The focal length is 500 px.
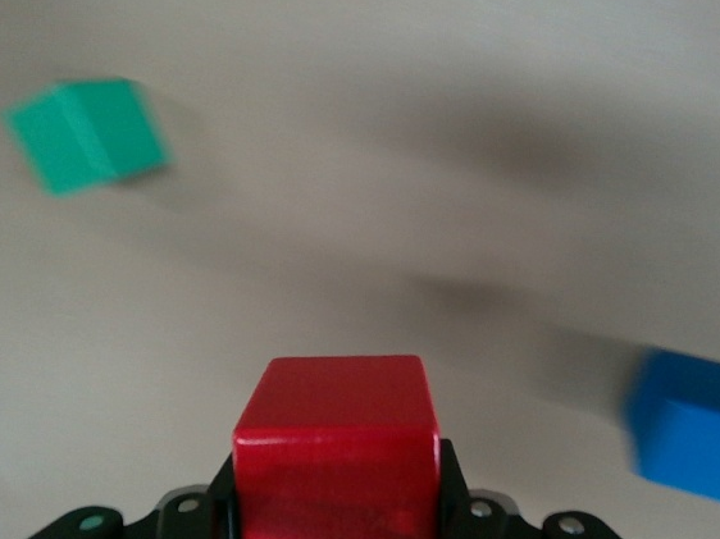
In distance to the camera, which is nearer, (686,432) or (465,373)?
(686,432)

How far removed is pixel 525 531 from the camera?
0.109m

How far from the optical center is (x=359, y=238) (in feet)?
0.939

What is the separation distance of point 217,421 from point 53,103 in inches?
9.61

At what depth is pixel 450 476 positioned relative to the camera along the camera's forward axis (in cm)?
12.8

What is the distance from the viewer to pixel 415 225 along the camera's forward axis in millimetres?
273

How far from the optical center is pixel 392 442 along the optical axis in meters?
0.118

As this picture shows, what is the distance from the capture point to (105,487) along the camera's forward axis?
1.541 ft

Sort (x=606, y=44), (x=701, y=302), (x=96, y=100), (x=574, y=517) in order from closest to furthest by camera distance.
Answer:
(x=574, y=517), (x=606, y=44), (x=701, y=302), (x=96, y=100)

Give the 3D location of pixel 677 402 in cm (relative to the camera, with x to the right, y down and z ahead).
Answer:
(14.6, 6.1, 21.8)

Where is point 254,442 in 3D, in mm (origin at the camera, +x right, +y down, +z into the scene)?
(-25, 41, 119)

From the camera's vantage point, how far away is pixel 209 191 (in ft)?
1.002

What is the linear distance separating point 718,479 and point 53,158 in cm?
36.8

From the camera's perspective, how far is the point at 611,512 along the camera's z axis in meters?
0.305

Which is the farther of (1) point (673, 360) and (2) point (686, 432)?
(1) point (673, 360)

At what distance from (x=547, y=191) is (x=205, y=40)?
19.6cm

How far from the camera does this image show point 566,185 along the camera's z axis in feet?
0.786

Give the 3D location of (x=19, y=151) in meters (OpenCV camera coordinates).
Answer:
(-0.227, -0.078, 0.340)

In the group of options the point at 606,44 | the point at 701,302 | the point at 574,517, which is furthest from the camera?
the point at 701,302

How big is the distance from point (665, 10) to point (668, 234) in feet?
0.324

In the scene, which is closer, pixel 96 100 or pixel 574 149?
pixel 574 149

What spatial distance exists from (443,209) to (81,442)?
39.9 cm

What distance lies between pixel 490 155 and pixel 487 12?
64 millimetres
